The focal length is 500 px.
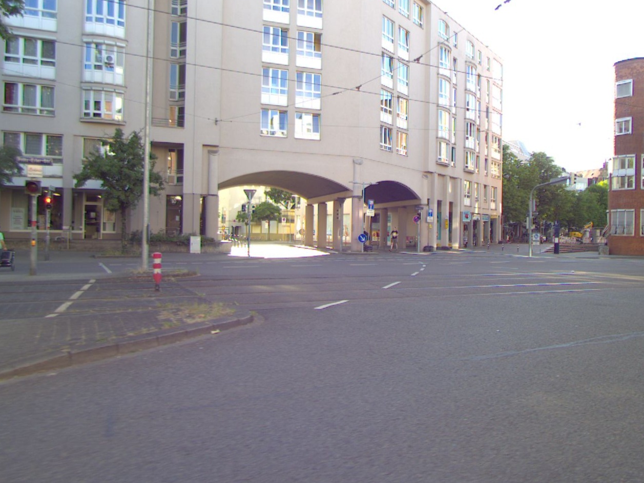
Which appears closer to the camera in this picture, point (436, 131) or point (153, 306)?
point (153, 306)

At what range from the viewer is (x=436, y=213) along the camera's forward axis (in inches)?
1957

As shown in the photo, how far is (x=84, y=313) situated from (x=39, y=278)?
591 cm

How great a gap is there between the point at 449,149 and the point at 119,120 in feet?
93.8

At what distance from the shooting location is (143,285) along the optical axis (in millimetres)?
11489

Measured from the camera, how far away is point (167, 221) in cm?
3806

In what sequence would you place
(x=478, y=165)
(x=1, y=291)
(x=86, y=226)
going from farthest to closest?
(x=478, y=165), (x=86, y=226), (x=1, y=291)

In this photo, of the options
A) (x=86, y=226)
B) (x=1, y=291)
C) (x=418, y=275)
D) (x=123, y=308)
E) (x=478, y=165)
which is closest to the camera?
(x=123, y=308)

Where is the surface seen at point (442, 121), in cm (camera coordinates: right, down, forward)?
(1080, -1026, 4425)

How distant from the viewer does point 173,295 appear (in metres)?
9.91

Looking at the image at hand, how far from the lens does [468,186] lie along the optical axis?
164ft

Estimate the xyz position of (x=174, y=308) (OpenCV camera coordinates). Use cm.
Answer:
(-222, 97, 775)

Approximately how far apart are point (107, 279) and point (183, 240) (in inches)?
725

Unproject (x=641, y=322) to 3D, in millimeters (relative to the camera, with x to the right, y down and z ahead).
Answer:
(5091, 1245, 7883)

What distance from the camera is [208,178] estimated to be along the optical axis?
32.2 meters

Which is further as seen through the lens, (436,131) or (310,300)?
(436,131)

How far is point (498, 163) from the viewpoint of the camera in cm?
5621

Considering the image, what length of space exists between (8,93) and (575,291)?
1213 inches

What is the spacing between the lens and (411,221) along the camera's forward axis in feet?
169

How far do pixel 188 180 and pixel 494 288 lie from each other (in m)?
23.8

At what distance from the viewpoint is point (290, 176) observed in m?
40.8

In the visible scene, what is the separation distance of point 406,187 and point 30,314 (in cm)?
3779
